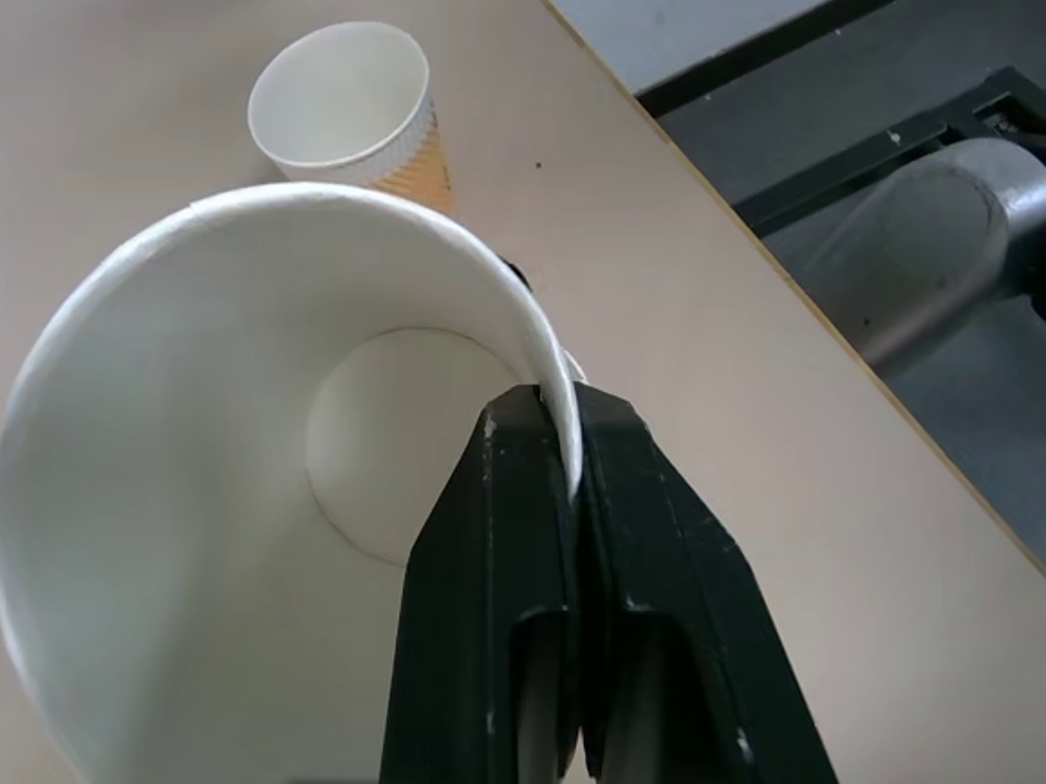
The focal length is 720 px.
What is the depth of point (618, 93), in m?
0.349
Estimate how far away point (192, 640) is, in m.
0.104
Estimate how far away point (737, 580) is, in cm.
6.2
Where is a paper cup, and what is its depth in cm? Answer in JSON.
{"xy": [342, 111], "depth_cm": 29.6}
